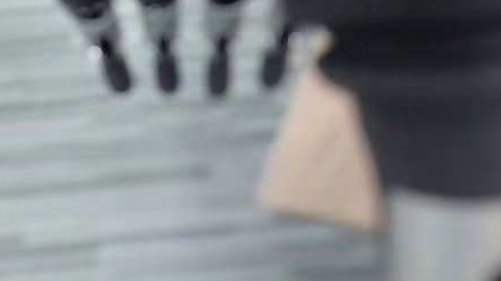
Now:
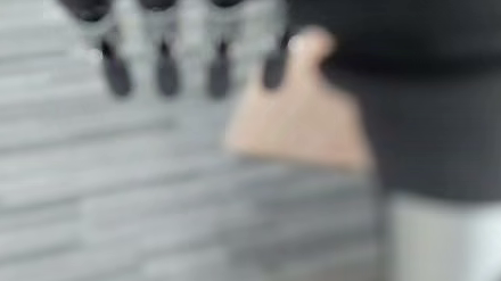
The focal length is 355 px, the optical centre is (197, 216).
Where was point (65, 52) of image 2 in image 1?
[112, 98]
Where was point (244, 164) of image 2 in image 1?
[283, 222]
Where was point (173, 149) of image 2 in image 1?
[206, 200]
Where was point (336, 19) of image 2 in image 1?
on the gripper
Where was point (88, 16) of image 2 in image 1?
on the gripper
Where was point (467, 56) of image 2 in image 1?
on the gripper
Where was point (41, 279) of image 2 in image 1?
out of view
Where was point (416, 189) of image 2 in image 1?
on the gripper
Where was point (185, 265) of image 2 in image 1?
out of view
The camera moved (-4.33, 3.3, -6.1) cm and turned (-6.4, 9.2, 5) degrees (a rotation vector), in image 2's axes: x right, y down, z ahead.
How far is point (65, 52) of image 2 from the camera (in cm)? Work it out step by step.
Match in image 1: (112, 98)
Lens distortion: small
Corrected for the turn = (112, 98) rotated by (6.4, -9.2, -5) degrees = (30, 55)
Disparity in x = 30 - 65 = -35 px
Pixels from centre = 30 - 197 = -167 px
Depth = (focal length · move right - pixels from centre · move ahead) / disparity = (355 · (-4.33) - (-167) · (-6.1)) / (-35) = (-1537.15 - 1018.7) / (-35) = -2555.85 / (-35) = 73.0 cm
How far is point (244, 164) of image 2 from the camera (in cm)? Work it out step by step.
Match in image 1: (283, 222)
Lens distortion: small
Corrected for the turn = (283, 222) rotated by (6.4, -9.2, -5) degrees = (223, 178)
Disparity in x = 223 - 244 = -21 px
Pixels from centre = 223 - 197 = 26 px
Depth = (focal length · move right - pixels from centre · move ahead) / disparity = (355 · (-4.33) - 26 · (-6.1)) / (-21) = (-1537.15 - (-158.6)) / (-21) = -1378.55 / (-21) = 65.6 cm
